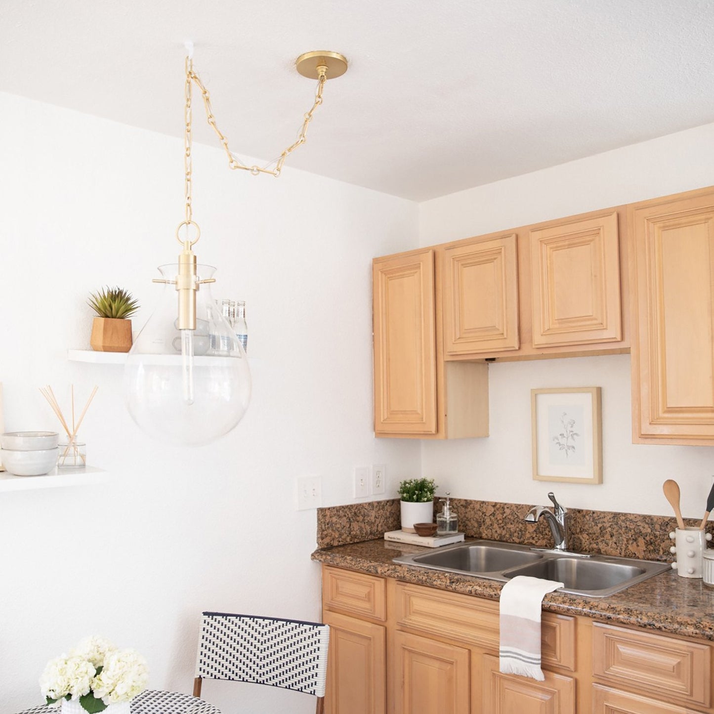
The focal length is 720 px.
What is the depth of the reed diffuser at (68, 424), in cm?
207.6
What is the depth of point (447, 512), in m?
3.010
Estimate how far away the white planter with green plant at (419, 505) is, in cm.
307.0
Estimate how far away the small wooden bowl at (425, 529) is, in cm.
290.8
